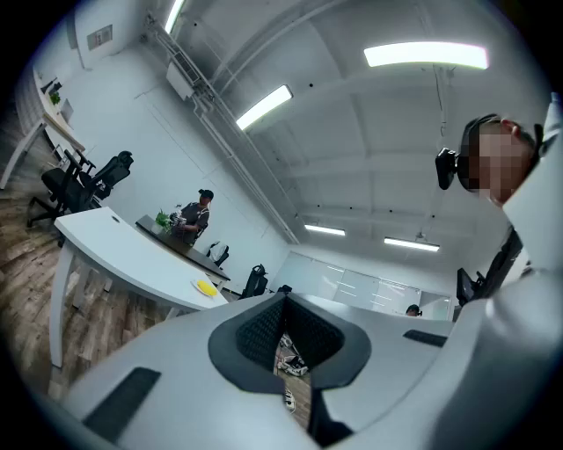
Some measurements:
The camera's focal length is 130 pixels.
How much greater is the camera distance to the surface at <217, 185> than to the corn cob at <207, 286>? about 2.50 meters
the depth at the surface at <174, 252>? about 1.06 meters
Let me know the depth of the surface at <226, 260>. about 3.59 meters
How distant is the corn cob at <207, 286> from the surface at <394, 272>? about 4.28 meters
